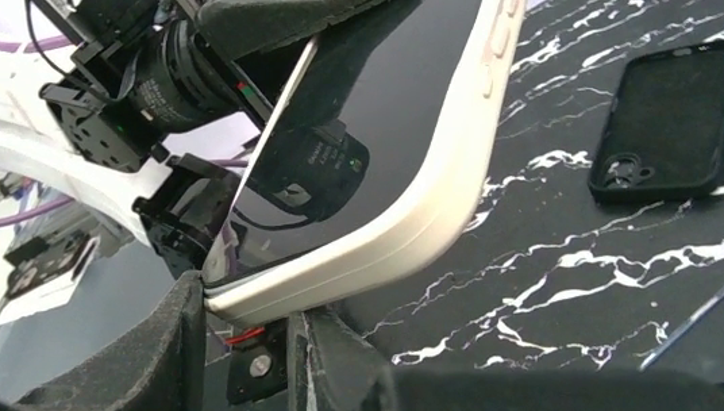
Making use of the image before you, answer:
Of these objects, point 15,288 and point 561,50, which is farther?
point 15,288

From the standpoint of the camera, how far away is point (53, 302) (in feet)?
2.448

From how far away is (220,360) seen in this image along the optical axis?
1.611 ft

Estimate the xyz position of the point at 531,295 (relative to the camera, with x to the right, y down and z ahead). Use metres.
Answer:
(0.106, 0.058, 0.389)

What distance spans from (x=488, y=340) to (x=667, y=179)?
0.153 meters

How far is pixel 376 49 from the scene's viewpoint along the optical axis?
15.1 centimetres

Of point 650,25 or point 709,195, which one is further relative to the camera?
point 650,25

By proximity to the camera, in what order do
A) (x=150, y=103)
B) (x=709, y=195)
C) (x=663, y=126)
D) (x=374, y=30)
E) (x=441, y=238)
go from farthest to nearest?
(x=663, y=126), (x=709, y=195), (x=150, y=103), (x=374, y=30), (x=441, y=238)

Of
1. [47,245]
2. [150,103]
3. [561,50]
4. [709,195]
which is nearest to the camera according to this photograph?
[150,103]

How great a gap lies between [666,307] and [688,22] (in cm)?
27.9

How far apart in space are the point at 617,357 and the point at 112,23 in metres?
0.312

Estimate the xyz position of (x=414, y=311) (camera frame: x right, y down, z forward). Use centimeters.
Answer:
(3.6, 7.6, 42.7)

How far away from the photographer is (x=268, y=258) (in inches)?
4.72

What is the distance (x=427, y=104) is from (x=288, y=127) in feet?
0.186

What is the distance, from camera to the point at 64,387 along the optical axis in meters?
0.071

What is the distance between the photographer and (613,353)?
0.335m

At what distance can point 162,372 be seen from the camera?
0.082m

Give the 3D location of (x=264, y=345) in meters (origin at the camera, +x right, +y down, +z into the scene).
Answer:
(-0.081, 0.115, 0.473)

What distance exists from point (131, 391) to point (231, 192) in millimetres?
374

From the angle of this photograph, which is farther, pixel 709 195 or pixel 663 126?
pixel 663 126

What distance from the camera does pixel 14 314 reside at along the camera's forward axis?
78.5cm

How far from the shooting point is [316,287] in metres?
0.109

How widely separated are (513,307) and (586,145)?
15.1 cm
